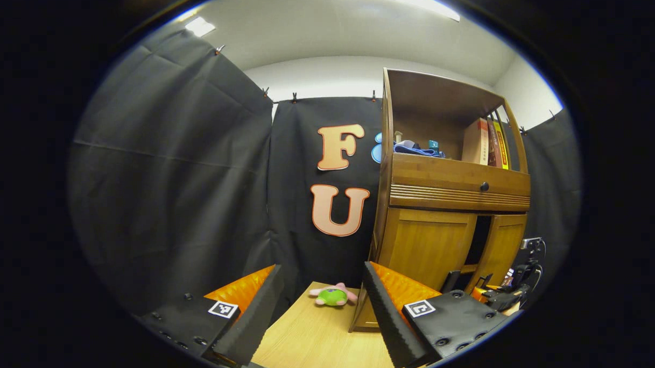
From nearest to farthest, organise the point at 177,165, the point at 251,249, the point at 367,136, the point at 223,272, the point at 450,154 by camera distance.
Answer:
the point at 177,165
the point at 223,272
the point at 450,154
the point at 251,249
the point at 367,136

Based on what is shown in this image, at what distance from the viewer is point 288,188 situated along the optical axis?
1.029m

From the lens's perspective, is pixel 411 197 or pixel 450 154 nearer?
pixel 411 197

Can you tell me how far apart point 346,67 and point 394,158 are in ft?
7.017

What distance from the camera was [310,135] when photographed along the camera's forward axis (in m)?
1.046

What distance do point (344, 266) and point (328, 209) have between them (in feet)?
1.358

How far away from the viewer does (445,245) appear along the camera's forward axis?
369mm

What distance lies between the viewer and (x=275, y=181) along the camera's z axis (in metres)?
1.012

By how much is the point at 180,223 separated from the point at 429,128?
1.190 meters

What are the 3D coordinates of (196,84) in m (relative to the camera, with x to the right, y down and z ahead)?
(-0.519, -0.459, 0.422)

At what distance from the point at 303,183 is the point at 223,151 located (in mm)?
512

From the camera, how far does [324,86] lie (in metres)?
1.148

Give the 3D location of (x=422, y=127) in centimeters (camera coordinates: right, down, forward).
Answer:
(48.9, -33.1, 74.0)

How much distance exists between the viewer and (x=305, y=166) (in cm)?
103.2

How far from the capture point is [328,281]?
94.1cm

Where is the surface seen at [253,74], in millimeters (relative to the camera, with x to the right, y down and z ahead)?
(-1202, -2071, 2118)

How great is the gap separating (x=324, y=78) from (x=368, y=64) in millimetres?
654

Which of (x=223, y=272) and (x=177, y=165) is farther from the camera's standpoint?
(x=223, y=272)

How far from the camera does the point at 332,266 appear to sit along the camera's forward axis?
36.85 inches

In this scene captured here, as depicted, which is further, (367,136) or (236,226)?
(367,136)

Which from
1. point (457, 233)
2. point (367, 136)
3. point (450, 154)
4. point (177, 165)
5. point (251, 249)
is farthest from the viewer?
point (367, 136)

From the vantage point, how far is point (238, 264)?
69.2 cm

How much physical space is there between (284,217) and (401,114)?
37.19 inches
